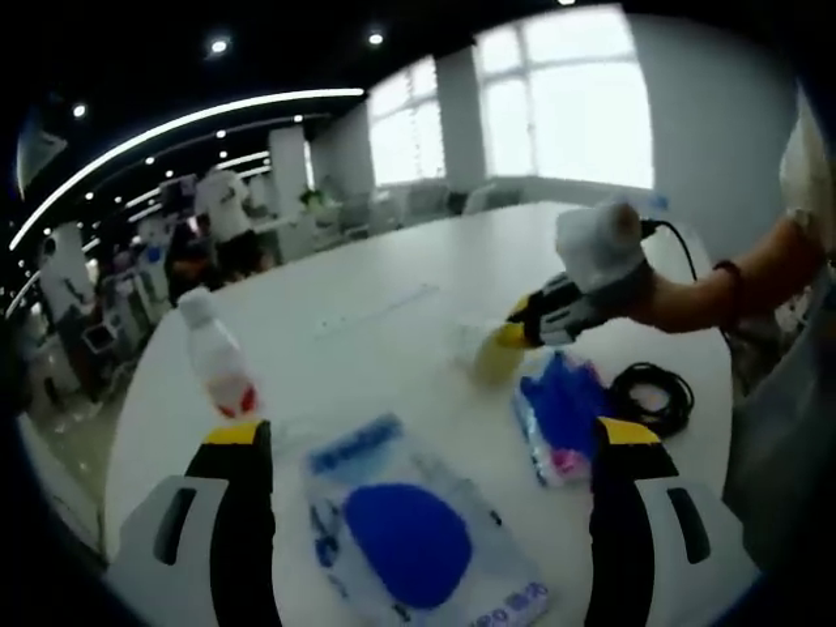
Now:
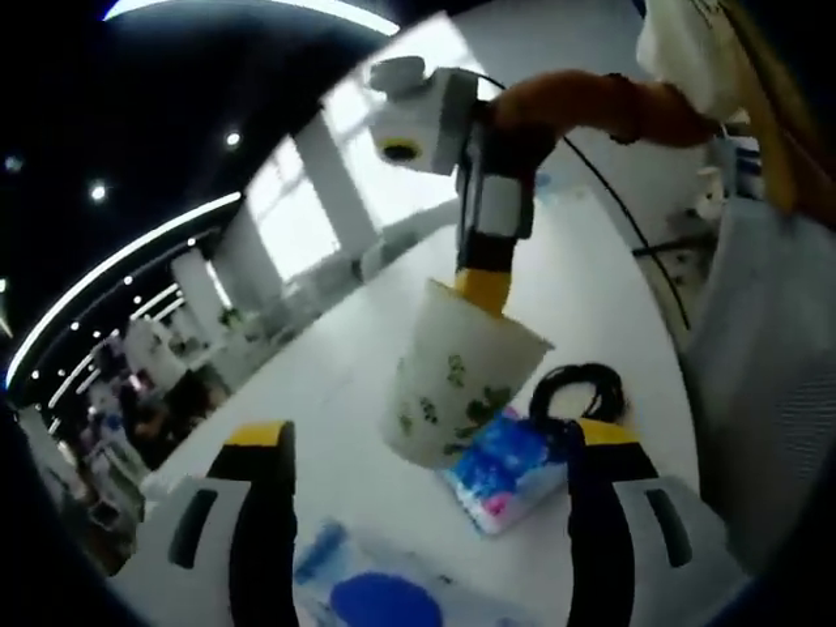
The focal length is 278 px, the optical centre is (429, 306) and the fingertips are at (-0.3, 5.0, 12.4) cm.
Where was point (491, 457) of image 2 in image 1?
[567, 415]
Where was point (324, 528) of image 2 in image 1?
[377, 419]
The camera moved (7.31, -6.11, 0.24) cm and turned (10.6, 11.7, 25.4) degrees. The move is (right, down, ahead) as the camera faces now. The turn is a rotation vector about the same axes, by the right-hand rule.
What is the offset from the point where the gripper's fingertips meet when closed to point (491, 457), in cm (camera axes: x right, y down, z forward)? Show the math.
Same point in image 1: (567, 415)
Lens distortion: too large to triangulate
Estimated depth ≈ 22.7 cm
Right of the camera ≈ 5.8 cm
Down from the camera ≈ 14.1 cm
From the fingertips = (right, down, depth) − fingertips = (5.8, 14.1, 22.7) − (-0.3, 5.0, 12.4) = (6.1, 9.1, 10.3) cm
Would closing now pinch that exact spot? no
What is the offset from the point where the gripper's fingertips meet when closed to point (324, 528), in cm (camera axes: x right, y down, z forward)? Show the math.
Same point in image 1: (377, 419)
Lens distortion: too large to triangulate
Estimated depth ≈ 19.3 cm
Right of the camera ≈ -10.3 cm
Down from the camera ≈ 21.8 cm
From the fingertips = (right, down, depth) − fingertips = (-10.3, 21.8, 19.3) − (-0.3, 5.0, 12.4) = (-10.0, 16.8, 6.9) cm
Would closing now pinch that exact spot? no
